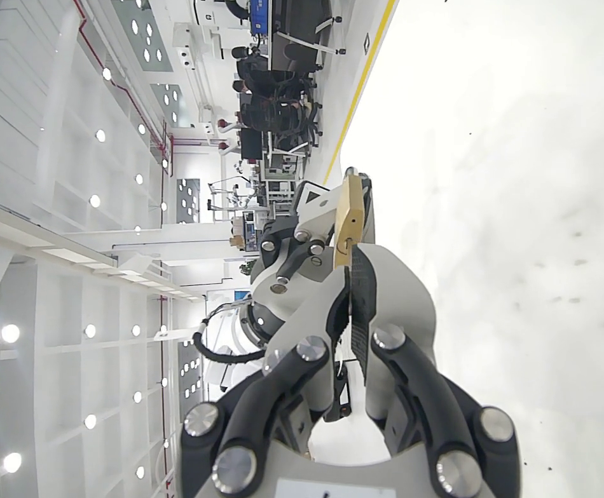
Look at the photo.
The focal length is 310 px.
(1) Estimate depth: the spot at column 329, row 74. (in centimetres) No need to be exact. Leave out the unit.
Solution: 356
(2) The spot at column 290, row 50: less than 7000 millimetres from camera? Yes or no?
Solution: Yes
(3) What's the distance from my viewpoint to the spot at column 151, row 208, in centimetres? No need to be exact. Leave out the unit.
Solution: 597
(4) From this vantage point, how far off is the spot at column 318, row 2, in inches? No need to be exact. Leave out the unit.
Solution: 103
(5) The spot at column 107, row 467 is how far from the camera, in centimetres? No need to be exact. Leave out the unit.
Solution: 417
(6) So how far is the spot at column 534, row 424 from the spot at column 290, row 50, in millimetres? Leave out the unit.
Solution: 3704
